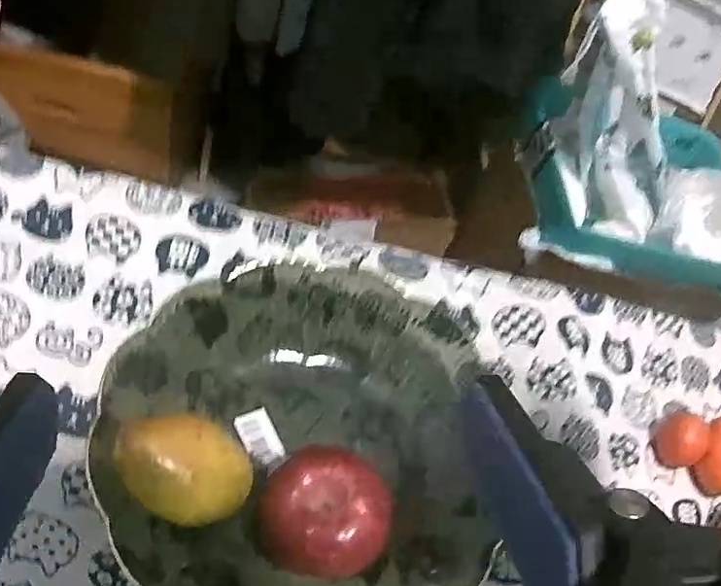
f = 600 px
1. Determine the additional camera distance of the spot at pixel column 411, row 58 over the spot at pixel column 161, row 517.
about 14.8 inches
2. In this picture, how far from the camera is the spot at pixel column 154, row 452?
about 10.9 inches
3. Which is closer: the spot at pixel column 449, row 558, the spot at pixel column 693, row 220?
the spot at pixel column 449, row 558
